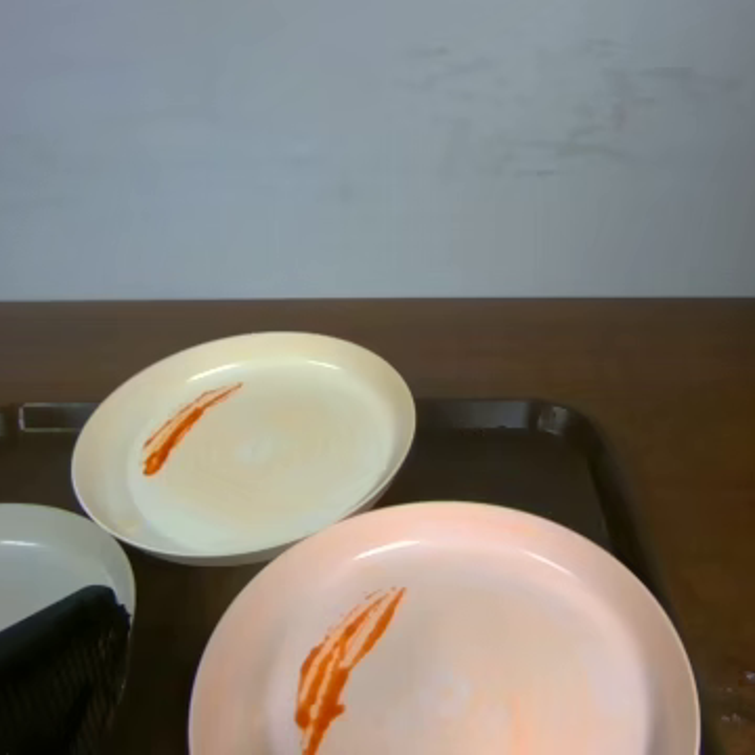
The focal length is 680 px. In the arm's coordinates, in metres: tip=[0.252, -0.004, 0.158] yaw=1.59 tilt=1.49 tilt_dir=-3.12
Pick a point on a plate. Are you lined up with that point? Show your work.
Plate: at (445, 630)
Spot straight below the gripper: below the picture
Gap right in the picture ≈ -0.003 m
Gap up in the picture ≈ 0.136 m
Picture right, in the arm's axes = (cos(yaw), sin(yaw)) = (cos(1.59), sin(1.59)) = (-0.019, 1.000)
Picture up, in the arm's axes = (-sin(yaw), cos(yaw)) = (-1.000, -0.019)
Move = gap right × picture right + gap up × picture up = -0.003 × (-0.019, 1.000) + 0.136 × (-1.000, -0.019) = (-0.136, -0.006) m
New position = tip + move = (0.252, -0.004) + (-0.136, -0.006) = (0.116, -0.010) m
Length of the move = √((-0.136)² + (-0.006)²) = 0.136 m
Lined up (within 0.02 m)? 0.136 ≥ 0.02, so no
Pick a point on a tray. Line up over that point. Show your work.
Tray: at (516, 454)
Spot straight below the gripper: below the picture
Gap right in the picture ≈ 0.039 m
Gap up in the picture ≈ 0.274 m
Picture right, in the arm's axes = (cos(yaw), sin(yaw)) = (cos(1.59), sin(1.59)) = (-0.019, 1.000)
Picture up, in the arm's axes = (-sin(yaw), cos(yaw)) = (-1.000, -0.019)
Move = gap right × picture right + gap up × picture up = 0.039 × (-0.019, 1.000) + 0.274 × (-1.000, -0.019) = (-0.275, 0.034) m
New position = tip + move = (0.252, -0.004) + (-0.275, 0.034) = (-0.023, 0.030) m
Length of the move = √((-0.275)² + 0.034²) = 0.277 m
Already lined up (within 0.02 m)? 0.277 ≥ 0.02, so no
